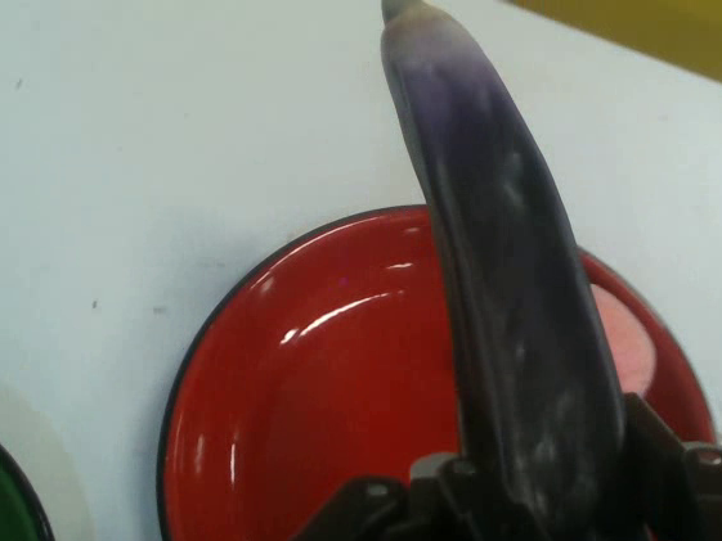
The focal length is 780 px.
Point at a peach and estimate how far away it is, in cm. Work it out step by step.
Pixel: (623, 341)
Edge pixels: (617, 298), (645, 393)
Size in the image = √((645 - 617)² + (393 - 298)²) = 99 px
True size ≈ 4.8 cm
Distance = focal length · true size / size in the image = 780 · 4.8 / 99 = 37.8 cm
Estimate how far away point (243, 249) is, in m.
0.40
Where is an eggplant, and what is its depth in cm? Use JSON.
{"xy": [514, 323], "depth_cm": 16.9}
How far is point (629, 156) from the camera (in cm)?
46.1
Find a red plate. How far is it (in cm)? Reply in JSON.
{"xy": [309, 410], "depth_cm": 36.8}
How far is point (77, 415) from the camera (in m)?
0.36
